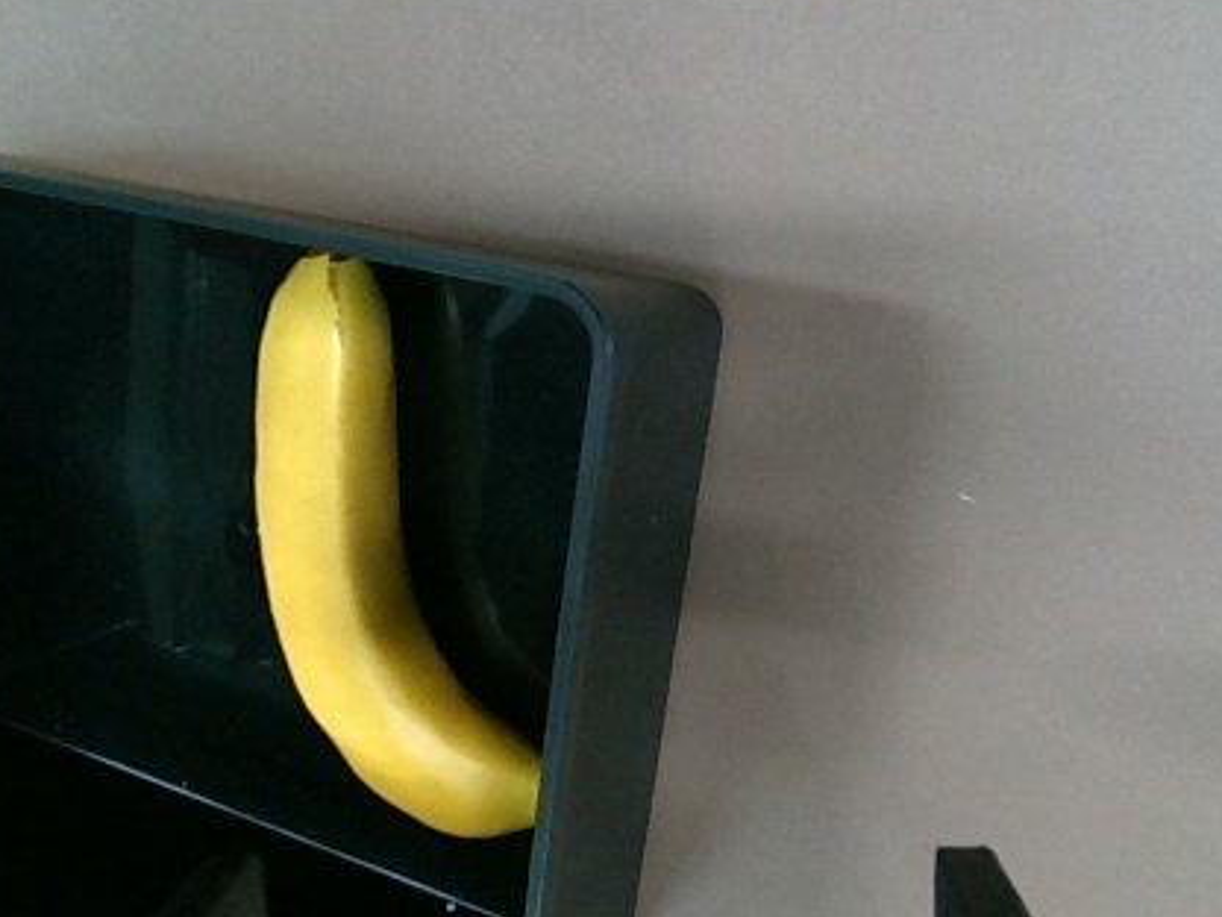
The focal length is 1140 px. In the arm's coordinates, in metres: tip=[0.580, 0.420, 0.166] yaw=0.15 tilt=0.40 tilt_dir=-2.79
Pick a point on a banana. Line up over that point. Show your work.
Banana: at (380, 689)
Where the gripper would land: (860, 561)
Error right in the image ≈ -0.134 m
Error up in the image ≈ -0.040 m
Image right, in the arm's axes = (cos(yaw), sin(yaw)) = (cos(0.15), sin(0.15)) = (0.989, 0.149)
Image up, in the arm's axes = (-sin(yaw), cos(yaw)) = (-0.149, 0.989)
Move = error right * image right + error up * image up = -0.134 * (0.989, 0.149) + (-0.040) * (-0.149, 0.989) = (-0.127, -0.060) m
Goal = tip + move = (0.580, 0.420) + (-0.127, -0.060) = (0.453, 0.360) m
Length of the move = sqrt((-0.127)^2 + (-0.060)^2) = 0.140 m
Already lined up (within 0.02 m)? 0.140 >= 0.02, so no
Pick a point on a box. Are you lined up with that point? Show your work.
Box: at (13, 703)
Where the gripper would land: (860, 561)
Error right in the image ≈ -0.337 m
Error up in the image ≈ -0.089 m
Image right, in the arm's axes = (cos(yaw), sin(yaw)) = (cos(0.15), sin(0.15)) = (0.989, 0.149)
Image up, in the arm's axes = (-sin(yaw), cos(yaw)) = (-0.149, 0.989)
Move = error right * image right + error up * image up = -0.337 * (0.989, 0.149) + (-0.089) * (-0.149, 0.989) = (-0.320, -0.138) m
Goal = tip + move = (0.580, 0.420) + (-0.320, -0.138) = (0.260, 0.282) m
Length of the move = sqrt((-0.320)^2 + (-0.138)^2) = 0.348 m
Lined up (within 0.02 m)? 0.348 >= 0.02, so no
